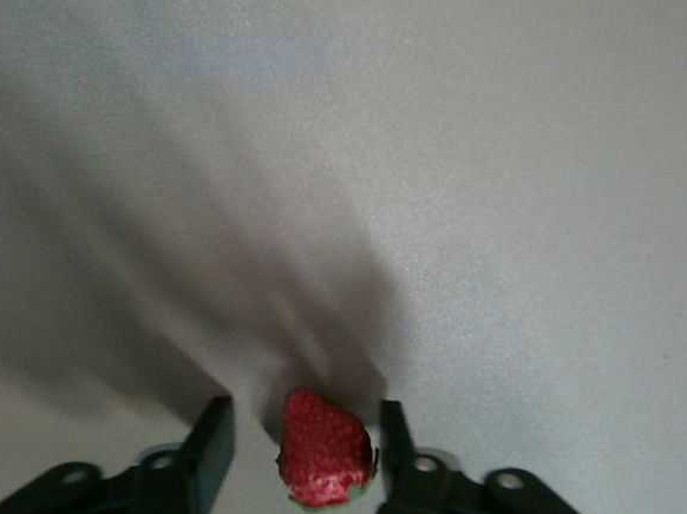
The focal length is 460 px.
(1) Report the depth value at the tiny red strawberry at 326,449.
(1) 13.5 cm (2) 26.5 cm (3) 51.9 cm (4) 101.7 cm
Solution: 1
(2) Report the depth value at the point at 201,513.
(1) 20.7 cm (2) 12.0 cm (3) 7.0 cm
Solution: 2
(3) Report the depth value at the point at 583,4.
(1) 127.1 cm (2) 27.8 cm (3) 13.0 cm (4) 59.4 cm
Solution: 3
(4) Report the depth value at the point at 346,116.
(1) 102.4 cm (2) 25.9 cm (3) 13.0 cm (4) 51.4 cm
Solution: 3
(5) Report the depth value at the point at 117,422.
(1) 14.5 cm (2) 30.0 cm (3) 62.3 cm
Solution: 1
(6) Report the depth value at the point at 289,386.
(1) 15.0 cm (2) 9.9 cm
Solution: 1
